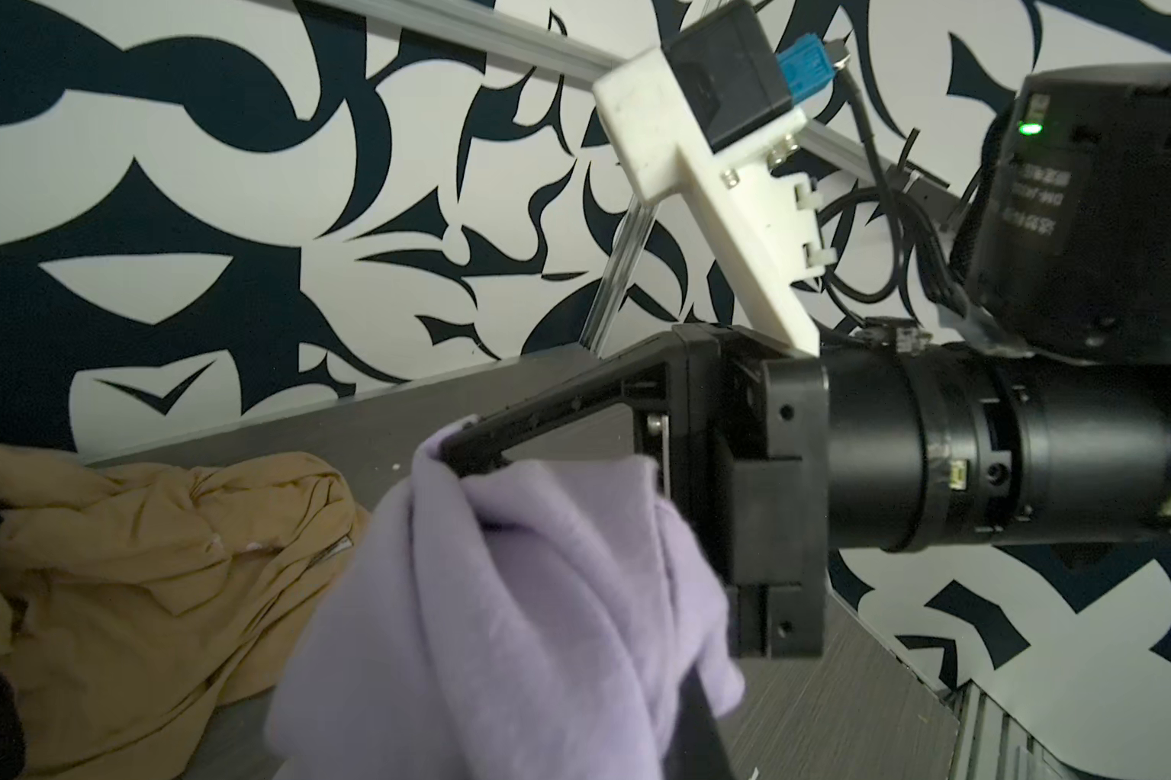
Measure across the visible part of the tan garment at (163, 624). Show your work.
True size ≈ 23.1 cm
Opposite edges: (146, 464), (179, 772)
Apparent size = √((179 − 146)² + (772 − 464)²) = 310 px
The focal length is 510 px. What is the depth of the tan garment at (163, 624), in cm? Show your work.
Distance from the camera = focal length × true size / apparent size = 510 × 23.1 / 310 = 38.0 cm
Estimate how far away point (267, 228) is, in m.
0.490
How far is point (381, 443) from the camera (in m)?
0.597
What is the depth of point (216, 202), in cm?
45.1
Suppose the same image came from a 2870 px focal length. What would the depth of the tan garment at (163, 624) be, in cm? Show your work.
Distance from the camera = focal length × true size / apparent size = 2870 × 23.1 / 310 = 213.9 cm
